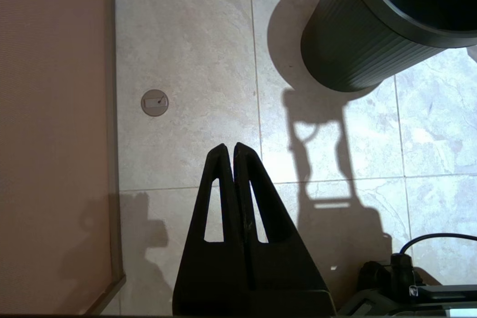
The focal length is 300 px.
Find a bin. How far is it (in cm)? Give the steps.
Position in the image: (349, 50)
Edge pixels: (301, 46), (473, 46)
Apparent size = 473 − 301 = 172 px
Physical size ≈ 29.6 cm
Distance = focal length × physical size ÷ apparent size = 300 × 29.6 ÷ 172 = 51.6 cm
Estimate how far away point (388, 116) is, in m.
0.635
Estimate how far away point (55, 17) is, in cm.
38.9
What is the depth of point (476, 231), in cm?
61.8
